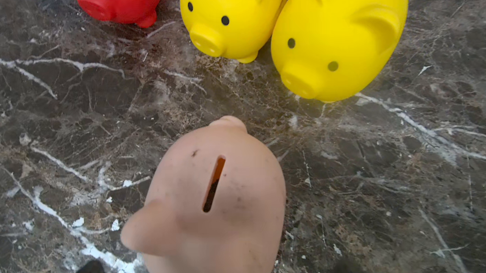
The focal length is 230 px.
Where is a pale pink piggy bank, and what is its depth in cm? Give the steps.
Location: (205, 230)
Edge pixels: (151, 183), (277, 252)
Size in pixels = sqrt((277 - 151)^2 + (252 - 183)^2) = 144 px
Actual size: about 8.3 cm
Depth = focal length * actual size / size in pixels = 230 * 8.3 / 144 = 13.3 cm
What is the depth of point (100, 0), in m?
0.240
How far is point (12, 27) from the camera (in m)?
0.326
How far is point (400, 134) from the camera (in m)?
0.232
